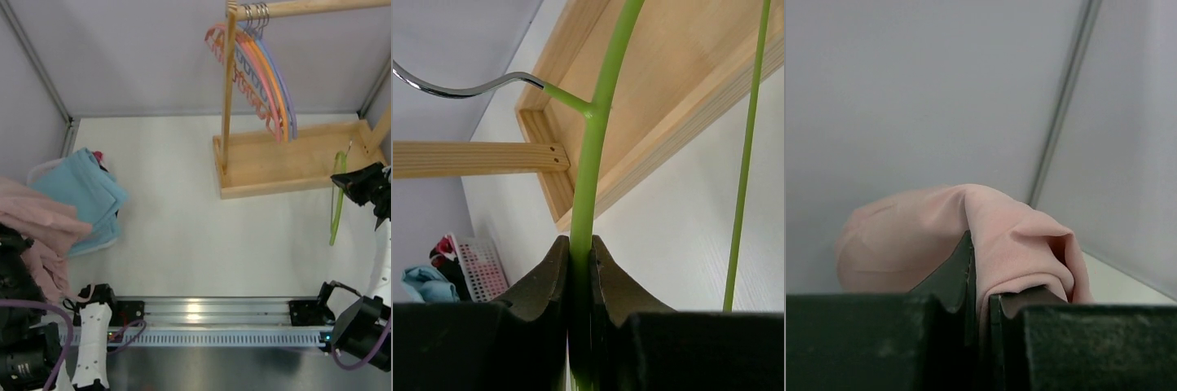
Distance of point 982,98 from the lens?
about 19.8 in
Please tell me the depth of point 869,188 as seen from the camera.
about 15.3 in
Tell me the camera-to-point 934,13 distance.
about 13.8 in
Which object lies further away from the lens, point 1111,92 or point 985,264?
point 1111,92
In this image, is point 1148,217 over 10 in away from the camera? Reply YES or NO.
YES
